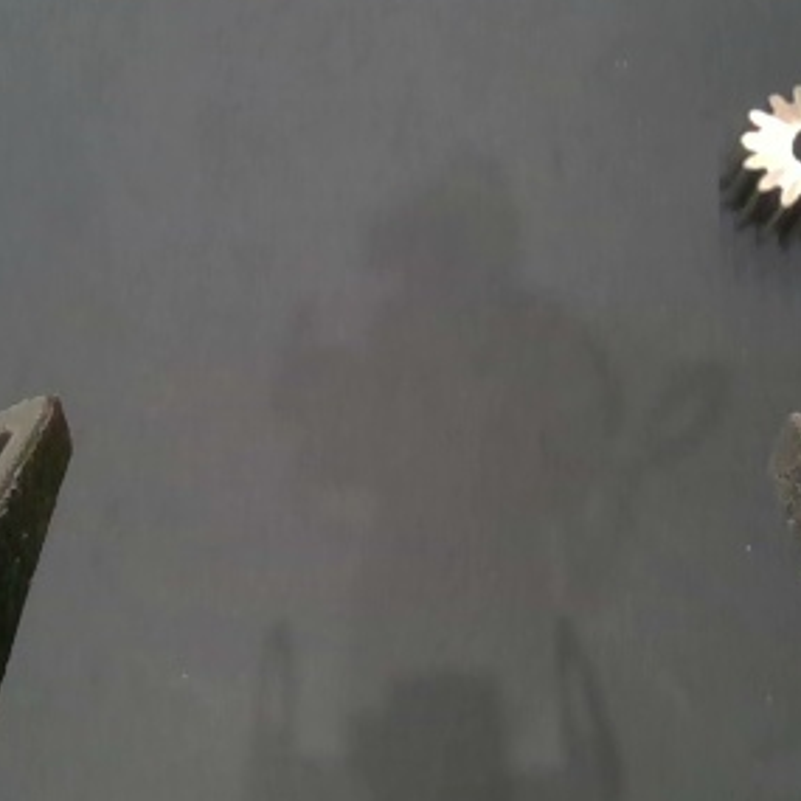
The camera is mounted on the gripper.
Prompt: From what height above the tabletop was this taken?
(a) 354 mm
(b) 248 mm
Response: (a) 354 mm

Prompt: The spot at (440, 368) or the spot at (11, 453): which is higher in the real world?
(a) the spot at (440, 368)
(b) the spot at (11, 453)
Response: (b) the spot at (11, 453)

